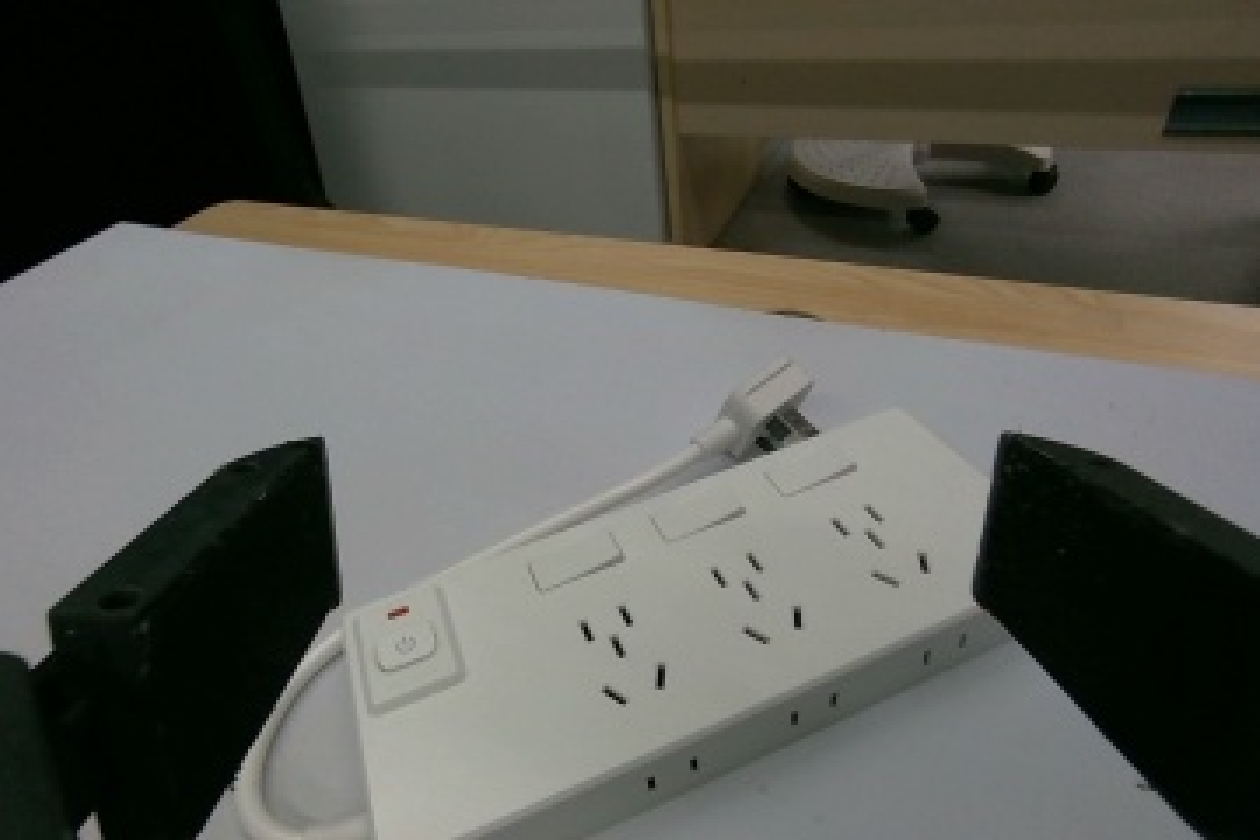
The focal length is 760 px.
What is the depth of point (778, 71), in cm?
130.2
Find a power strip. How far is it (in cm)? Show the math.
Position in the image: (610, 659)
Edge pixels: (627, 508), (721, 772)
Size in the image = √((721 − 627)² + (772 − 508)²) = 280 px
Actual size ≈ 8.7 cm
Depth = focal length × actual size / size in the image = 760 × 8.7 / 280 = 23.6 cm
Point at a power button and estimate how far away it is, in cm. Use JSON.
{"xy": [407, 642], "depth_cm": 22.8}
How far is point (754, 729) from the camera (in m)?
0.20
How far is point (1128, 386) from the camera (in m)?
0.31
